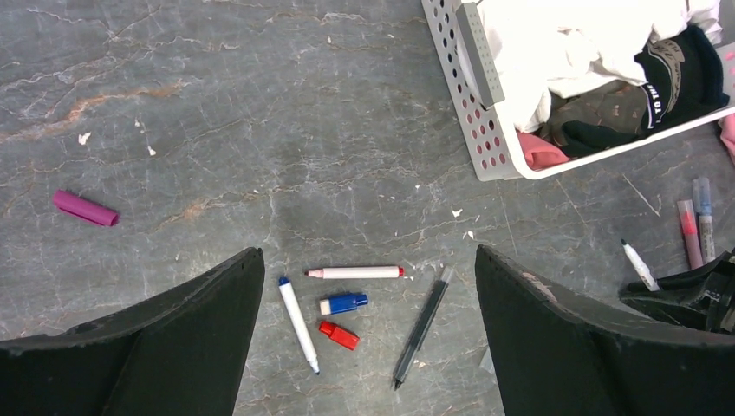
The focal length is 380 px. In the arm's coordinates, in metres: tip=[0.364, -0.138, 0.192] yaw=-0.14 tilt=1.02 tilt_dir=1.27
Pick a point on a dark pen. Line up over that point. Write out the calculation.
Dark pen: pixel (422, 328)
Going straight down, the gripper lands at: (318, 254)
Error right in the image ≈ 0.093 m
Error up in the image ≈ -0.067 m
Image right, in the arm's axes = (cos(yaw), sin(yaw)) = (cos(-0.14), sin(-0.14)) = (0.990, -0.140)
Image up, in the arm's axes = (-sin(yaw), cos(yaw)) = (0.140, 0.990)
Move = error right * image right + error up * image up = 0.093 * (0.990, -0.140) + (-0.067) * (0.140, 0.990) = (0.083, -0.079) m
Goal = tip + move = (0.364, -0.138) + (0.083, -0.079) = (0.447, -0.217) m
Length of the move = sqrt(0.083^2 + (-0.079)^2) = 0.115 m
Lined up already (within 0.02 m)? 0.115 >= 0.02, so no
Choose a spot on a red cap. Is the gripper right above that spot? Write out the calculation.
Red cap: pixel (339, 335)
Going straight down, the gripper lands at: (318, 254)
Error right in the image ≈ 0.018 m
Error up in the image ≈ -0.067 m
Image right, in the arm's axes = (cos(yaw), sin(yaw)) = (cos(-0.14), sin(-0.14)) = (0.990, -0.140)
Image up, in the arm's axes = (-sin(yaw), cos(yaw)) = (0.140, 0.990)
Move = error right * image right + error up * image up = 0.018 * (0.990, -0.140) + (-0.067) * (0.140, 0.990) = (0.008, -0.069) m
Goal = tip + move = (0.364, -0.138) + (0.008, -0.069) = (0.372, -0.207) m
Length of the move = sqrt(0.008^2 + (-0.069)^2) = 0.069 m
Lined up (within 0.02 m)? 0.069 >= 0.02, so no
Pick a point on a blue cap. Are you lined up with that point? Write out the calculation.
Blue cap: pixel (343, 303)
Going straight down, the gripper lands at: (318, 254)
Error right in the image ≈ 0.021 m
Error up in the image ≈ -0.040 m
Image right, in the arm's axes = (cos(yaw), sin(yaw)) = (cos(-0.14), sin(-0.14)) = (0.990, -0.140)
Image up, in the arm's axes = (-sin(yaw), cos(yaw)) = (0.140, 0.990)
Move = error right * image right + error up * image up = 0.021 * (0.990, -0.140) + (-0.040) * (0.140, 0.990) = (0.015, -0.043) m
Goal = tip + move = (0.364, -0.138) + (0.015, -0.043) = (0.379, -0.181) m
Length of the move = sqrt(0.015^2 + (-0.043)^2) = 0.046 m
Lined up (within 0.02 m)? 0.046 >= 0.02, so no
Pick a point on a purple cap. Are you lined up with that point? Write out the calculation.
Purple cap: pixel (85, 208)
Going straight down, the gripper lands at: (318, 254)
Error right in the image ≈ -0.173 m
Error up in the image ≈ 0.035 m
Image right, in the arm's axes = (cos(yaw), sin(yaw)) = (cos(-0.14), sin(-0.14)) = (0.990, -0.140)
Image up, in the arm's axes = (-sin(yaw), cos(yaw)) = (0.140, 0.990)
Move = error right * image right + error up * image up = -0.173 * (0.990, -0.140) + 0.035 * (0.140, 0.990) = (-0.166, 0.059) m
Goal = tip + move = (0.364, -0.138) + (-0.166, 0.059) = (0.198, -0.079) m
Length of the move = sqrt((-0.166)^2 + 0.059^2) = 0.176 m
Lined up (within 0.02 m)? 0.176 >= 0.02, so no
